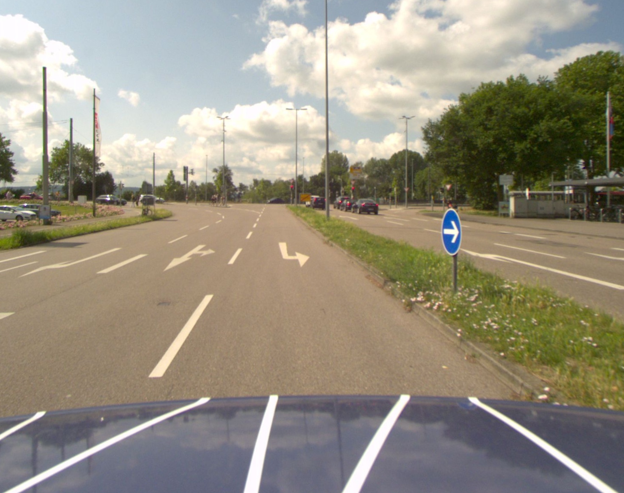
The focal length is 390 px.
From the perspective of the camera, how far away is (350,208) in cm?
4227

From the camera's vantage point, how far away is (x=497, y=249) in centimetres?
1276

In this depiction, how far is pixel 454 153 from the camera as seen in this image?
33647 mm

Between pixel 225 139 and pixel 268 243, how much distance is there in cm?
5114

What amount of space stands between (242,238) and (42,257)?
726cm

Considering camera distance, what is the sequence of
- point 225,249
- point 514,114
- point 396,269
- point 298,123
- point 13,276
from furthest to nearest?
point 298,123 > point 514,114 > point 225,249 > point 13,276 > point 396,269

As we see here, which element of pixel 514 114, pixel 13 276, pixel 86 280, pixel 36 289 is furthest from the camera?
pixel 514 114

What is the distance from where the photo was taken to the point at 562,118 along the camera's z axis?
32.2 m

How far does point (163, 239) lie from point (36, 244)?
4921mm

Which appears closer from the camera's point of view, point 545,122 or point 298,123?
point 545,122

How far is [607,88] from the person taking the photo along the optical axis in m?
52.3

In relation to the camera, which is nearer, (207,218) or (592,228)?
(592,228)

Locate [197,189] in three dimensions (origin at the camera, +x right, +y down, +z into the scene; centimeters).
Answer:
(-1837, -897, 5920)

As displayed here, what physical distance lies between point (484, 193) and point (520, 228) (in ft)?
107

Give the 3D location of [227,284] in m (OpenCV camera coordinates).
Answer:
(-1.74, 0.74, 7.74)

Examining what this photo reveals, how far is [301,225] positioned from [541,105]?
20.0 m

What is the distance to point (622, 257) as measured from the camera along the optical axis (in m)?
12.3

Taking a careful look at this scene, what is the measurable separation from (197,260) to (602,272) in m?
9.61

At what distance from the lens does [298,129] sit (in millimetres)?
46238

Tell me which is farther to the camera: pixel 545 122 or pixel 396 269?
pixel 545 122

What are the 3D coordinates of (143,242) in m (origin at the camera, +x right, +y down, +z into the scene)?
(-7.06, -0.17, 15.52)

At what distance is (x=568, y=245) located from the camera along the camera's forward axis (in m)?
15.2

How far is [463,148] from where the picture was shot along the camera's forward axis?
106 ft
